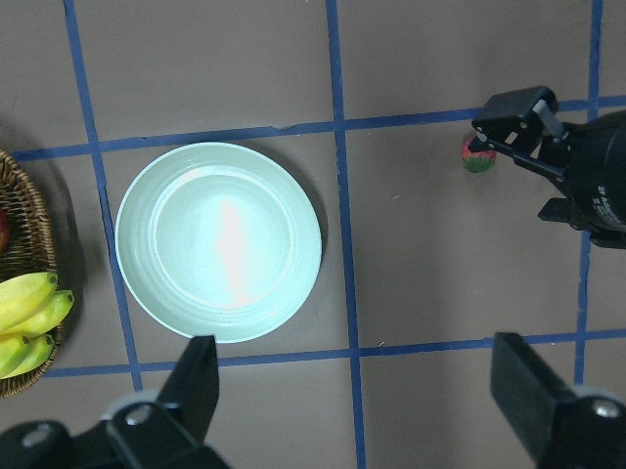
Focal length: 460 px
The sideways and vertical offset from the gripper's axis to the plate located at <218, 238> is 12.0 cm to the left and 2.9 cm down.
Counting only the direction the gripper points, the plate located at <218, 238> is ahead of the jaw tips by 29.4 cm.
